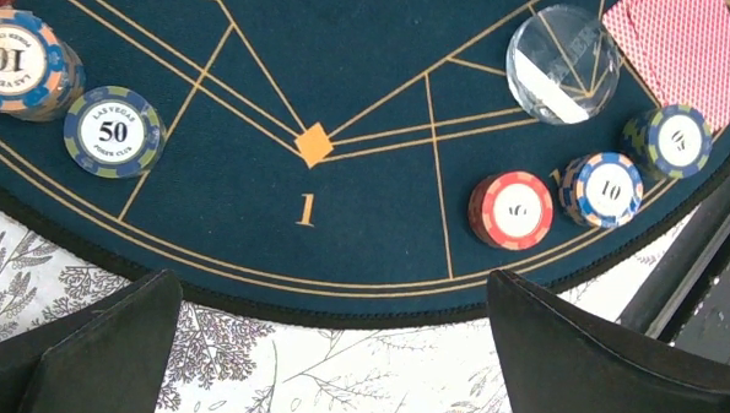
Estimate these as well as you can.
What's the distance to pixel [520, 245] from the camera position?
27.3 centimetres

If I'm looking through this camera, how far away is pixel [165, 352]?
13.2 centimetres

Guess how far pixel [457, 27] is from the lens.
28.2 centimetres

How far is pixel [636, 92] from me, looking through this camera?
30.8 centimetres

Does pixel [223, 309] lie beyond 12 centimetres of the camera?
Yep

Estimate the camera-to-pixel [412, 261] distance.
27.7 centimetres

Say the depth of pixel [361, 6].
27.0 centimetres

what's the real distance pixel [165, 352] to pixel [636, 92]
29.0 centimetres

